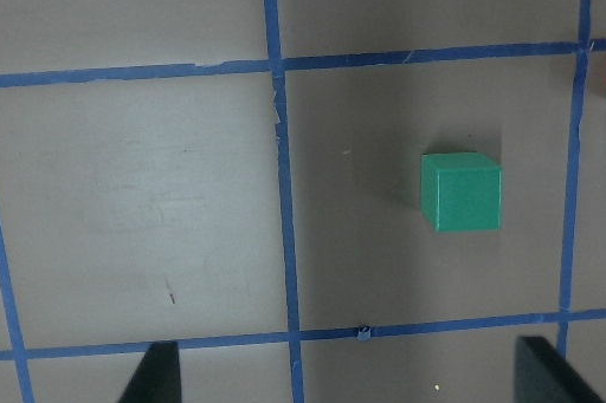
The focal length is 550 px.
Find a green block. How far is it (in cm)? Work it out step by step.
Location: (461, 182)
Endpoints: (421, 192), (501, 192)
Size in pixels = 501 - 421 = 80 px
Real size ~ 6.1 cm
Distance = focal length * real size / size in pixels = 550 * 6.1 / 80 = 41.9 cm
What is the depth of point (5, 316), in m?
0.473
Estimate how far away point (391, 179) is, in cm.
45.5
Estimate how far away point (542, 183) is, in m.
0.461
